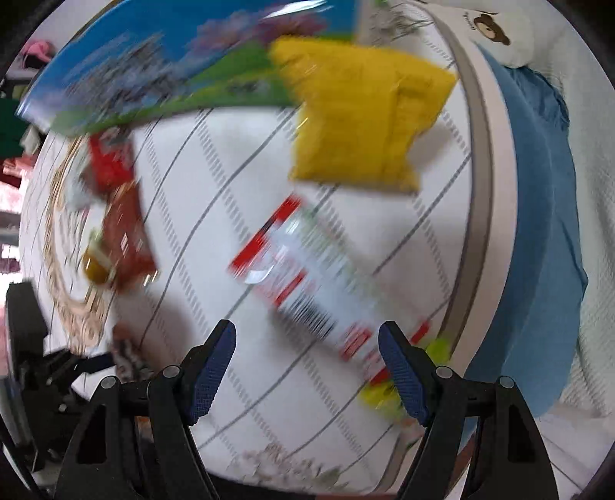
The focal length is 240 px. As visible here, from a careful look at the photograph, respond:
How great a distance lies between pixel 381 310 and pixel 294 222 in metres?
0.076

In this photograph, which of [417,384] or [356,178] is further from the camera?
[356,178]

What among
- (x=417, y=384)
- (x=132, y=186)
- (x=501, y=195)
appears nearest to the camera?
(x=417, y=384)

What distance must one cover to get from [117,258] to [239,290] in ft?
0.425

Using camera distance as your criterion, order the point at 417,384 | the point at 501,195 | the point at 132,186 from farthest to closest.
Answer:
the point at 132,186 → the point at 501,195 → the point at 417,384

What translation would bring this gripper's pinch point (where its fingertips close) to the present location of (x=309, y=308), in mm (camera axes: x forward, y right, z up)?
(15, 1, 7)

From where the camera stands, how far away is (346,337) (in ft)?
0.468

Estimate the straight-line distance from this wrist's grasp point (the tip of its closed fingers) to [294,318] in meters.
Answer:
0.018

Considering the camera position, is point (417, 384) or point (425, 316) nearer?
point (417, 384)

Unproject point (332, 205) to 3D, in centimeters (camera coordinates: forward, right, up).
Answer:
(14.1, 1.6, 3.3)

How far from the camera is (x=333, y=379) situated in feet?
0.476

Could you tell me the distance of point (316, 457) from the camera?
150 millimetres

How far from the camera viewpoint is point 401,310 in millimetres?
138

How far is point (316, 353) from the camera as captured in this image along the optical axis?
0.145 metres

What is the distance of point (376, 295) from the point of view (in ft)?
0.459

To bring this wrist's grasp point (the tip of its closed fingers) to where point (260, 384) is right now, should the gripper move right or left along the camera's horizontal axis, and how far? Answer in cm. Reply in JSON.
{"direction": "left", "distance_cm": 3.4}

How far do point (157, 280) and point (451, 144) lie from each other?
0.238 m

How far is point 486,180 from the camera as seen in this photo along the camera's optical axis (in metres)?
0.126

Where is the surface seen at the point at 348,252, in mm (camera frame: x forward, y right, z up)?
(141, 25, 4)

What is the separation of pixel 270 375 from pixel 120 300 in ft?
0.501

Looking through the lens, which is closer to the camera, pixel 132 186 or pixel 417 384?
pixel 417 384

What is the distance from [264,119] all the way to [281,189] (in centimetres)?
5.7

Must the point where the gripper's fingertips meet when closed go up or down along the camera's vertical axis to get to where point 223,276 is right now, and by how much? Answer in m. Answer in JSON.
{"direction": "up", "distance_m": 0.026}

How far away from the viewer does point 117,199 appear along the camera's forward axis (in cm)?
16.4

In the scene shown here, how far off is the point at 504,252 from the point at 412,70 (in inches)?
5.30

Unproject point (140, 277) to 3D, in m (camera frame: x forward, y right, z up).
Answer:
(0.161, -0.136, -0.014)

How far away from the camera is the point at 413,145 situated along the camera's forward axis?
0.134 m
